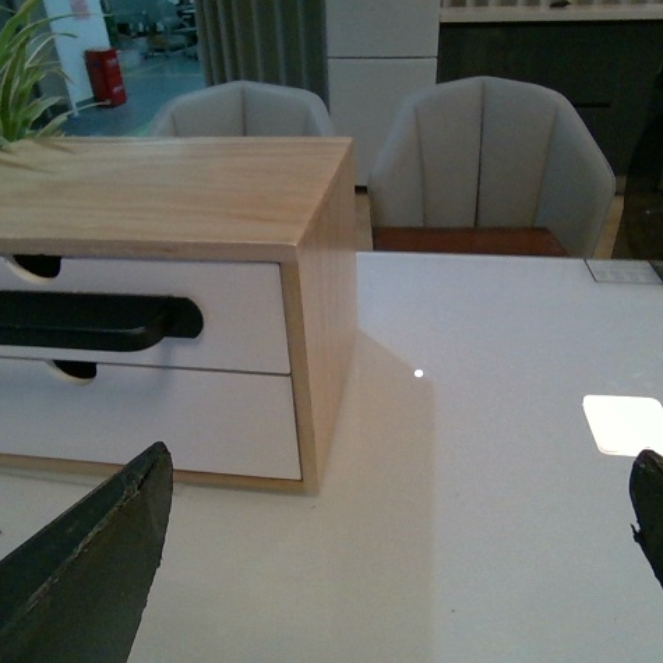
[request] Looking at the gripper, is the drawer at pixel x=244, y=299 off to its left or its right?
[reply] left
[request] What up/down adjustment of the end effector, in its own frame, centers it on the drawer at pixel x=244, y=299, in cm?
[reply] down 7.8cm
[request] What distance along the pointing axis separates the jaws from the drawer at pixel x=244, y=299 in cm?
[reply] 23.2cm
